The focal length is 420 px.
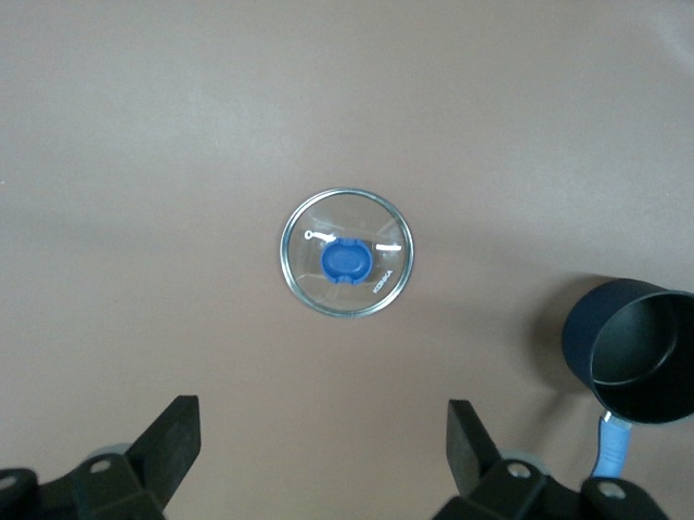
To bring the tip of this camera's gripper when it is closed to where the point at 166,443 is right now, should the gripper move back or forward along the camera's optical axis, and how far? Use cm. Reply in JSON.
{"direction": "back", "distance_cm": 4.2}

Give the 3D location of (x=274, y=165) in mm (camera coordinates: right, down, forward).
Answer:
(-96, -127, 535)

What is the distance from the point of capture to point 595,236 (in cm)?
54.5

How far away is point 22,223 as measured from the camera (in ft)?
1.820

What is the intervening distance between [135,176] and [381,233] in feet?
1.074

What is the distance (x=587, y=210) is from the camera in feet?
1.768

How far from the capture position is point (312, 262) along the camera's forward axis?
1.831 feet

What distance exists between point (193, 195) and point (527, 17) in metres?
0.466

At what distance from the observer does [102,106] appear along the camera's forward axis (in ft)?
1.721

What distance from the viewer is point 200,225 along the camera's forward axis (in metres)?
0.552

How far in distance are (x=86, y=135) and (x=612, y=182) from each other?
674 millimetres

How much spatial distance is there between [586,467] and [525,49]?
58.4 cm

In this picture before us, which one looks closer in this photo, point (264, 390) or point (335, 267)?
point (335, 267)

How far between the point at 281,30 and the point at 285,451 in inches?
22.32

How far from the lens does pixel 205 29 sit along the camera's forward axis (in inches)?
19.92

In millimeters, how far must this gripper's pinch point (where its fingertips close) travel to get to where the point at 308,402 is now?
456

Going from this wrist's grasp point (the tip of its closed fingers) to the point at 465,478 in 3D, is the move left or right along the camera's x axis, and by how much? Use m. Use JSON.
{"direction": "right", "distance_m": 0.045}

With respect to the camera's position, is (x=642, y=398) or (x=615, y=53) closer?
(x=615, y=53)

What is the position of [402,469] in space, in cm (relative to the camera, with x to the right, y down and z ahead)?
(7.7, 30.2, 61.5)

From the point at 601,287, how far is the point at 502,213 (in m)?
0.162

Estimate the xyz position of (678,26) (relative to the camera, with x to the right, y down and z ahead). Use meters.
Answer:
(0.390, -0.284, 0.499)

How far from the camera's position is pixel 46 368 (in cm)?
59.4

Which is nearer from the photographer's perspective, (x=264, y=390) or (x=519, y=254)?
(x=519, y=254)

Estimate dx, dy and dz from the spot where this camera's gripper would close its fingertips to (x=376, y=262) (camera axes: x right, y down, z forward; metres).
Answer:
(0.045, -0.065, 0.392)

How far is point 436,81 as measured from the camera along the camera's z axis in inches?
20.20
